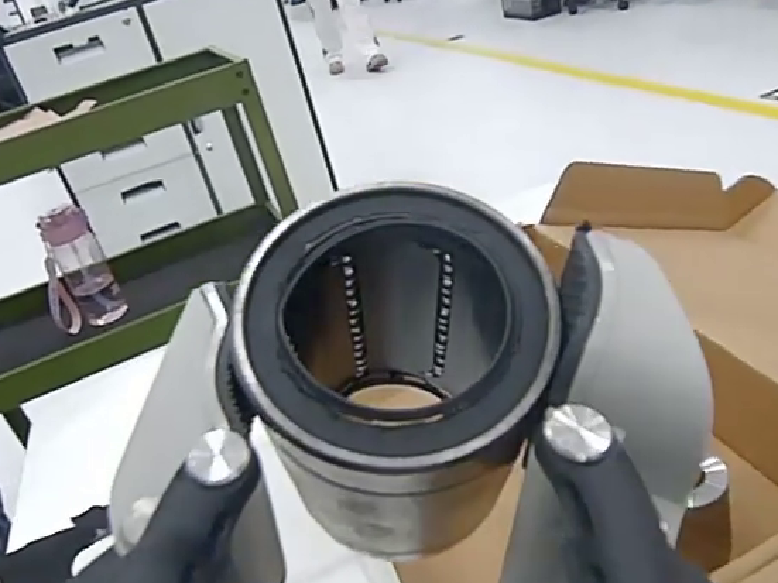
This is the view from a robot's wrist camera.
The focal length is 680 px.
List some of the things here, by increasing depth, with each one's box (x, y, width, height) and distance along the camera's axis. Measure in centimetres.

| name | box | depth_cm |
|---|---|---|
| pink water bottle | [37, 205, 91, 130] | 115.0 |
| white drawer cabinet | [7, 8, 153, 94] | 175.2 |
| white drawer cabinet | [62, 126, 131, 69] | 190.7 |
| white drawer cabinet | [78, 155, 137, 101] | 194.3 |

